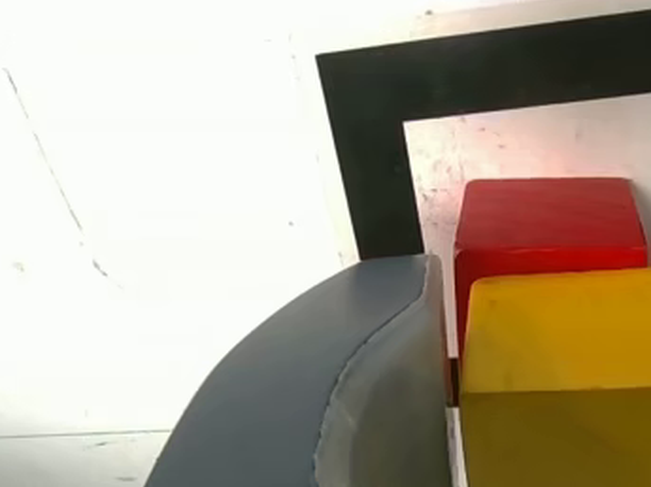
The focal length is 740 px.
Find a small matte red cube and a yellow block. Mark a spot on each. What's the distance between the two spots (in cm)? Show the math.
Small matte red cube: at (521, 225), depth ≈ 16.3 cm
Yellow block: at (584, 397), depth ≈ 11.9 cm
Gap across the image ≈ 3.4 cm
Depth gap = 16.3 − 11.9 = 4.4 cm
Total distance = √(gap across the image² + depth gap²) = √(3.4² + 4.4²) = 5.6 cm
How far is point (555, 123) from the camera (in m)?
0.18
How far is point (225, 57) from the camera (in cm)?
17.7
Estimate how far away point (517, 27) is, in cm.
16.7
